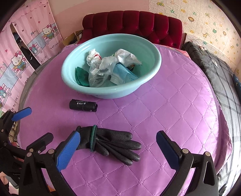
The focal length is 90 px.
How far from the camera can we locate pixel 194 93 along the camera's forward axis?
22.6cm

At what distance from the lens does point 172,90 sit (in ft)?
0.80

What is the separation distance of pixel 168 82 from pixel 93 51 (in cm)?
27.0

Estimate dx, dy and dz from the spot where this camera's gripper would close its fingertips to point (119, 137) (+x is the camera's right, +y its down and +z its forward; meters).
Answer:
(0.000, 0.030, 0.050)

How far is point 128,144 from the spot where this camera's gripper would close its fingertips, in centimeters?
6.8

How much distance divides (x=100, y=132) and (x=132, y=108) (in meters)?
0.10

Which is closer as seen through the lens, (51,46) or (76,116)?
(76,116)

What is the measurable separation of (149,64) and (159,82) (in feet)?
0.23

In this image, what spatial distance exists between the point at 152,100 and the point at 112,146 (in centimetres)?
15.6

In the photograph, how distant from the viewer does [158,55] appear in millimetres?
190

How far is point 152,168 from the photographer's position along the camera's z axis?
0.532 ft

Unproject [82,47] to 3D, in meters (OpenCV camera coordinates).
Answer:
(-0.126, -0.197, 0.259)

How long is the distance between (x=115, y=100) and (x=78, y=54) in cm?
20.1

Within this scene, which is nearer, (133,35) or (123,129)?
(123,129)

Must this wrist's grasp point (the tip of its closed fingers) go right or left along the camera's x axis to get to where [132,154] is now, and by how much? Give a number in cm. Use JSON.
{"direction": "right", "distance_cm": 2.6}

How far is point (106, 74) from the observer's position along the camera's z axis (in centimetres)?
22.2

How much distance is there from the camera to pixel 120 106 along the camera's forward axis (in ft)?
0.80

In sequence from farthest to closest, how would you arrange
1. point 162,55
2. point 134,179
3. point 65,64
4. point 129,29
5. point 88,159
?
point 129,29 > point 162,55 > point 65,64 > point 88,159 > point 134,179

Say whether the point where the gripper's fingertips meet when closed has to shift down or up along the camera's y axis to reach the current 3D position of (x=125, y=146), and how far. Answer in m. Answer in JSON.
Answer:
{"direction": "down", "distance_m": 0.049}

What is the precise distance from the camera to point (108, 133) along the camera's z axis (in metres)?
0.18

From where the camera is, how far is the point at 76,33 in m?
0.97

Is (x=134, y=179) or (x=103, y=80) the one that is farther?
(x=103, y=80)

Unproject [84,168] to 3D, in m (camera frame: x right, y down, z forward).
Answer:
(-0.085, 0.159, 0.178)

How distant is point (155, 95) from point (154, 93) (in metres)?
0.01

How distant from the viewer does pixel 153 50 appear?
0.698 feet

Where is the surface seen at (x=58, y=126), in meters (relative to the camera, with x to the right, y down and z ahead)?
(-0.183, 0.065, 0.233)

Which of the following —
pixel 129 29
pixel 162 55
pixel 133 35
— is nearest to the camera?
pixel 133 35
